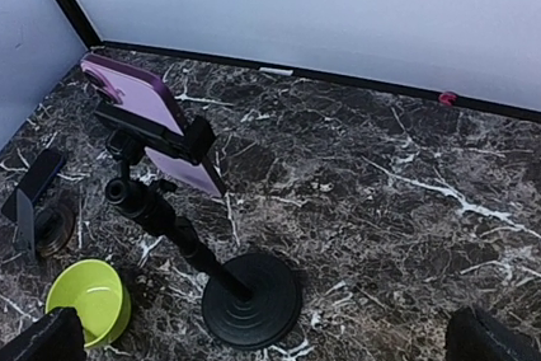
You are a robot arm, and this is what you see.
**In the picture, is moving to the purple-cased phone from the centre a move towards or away from the right edge?
[A] towards
[B] away from**
B

**Which way should the gripper drift, right or left, to steer clear of the purple-cased phone?
[A] right
[B] left**
A

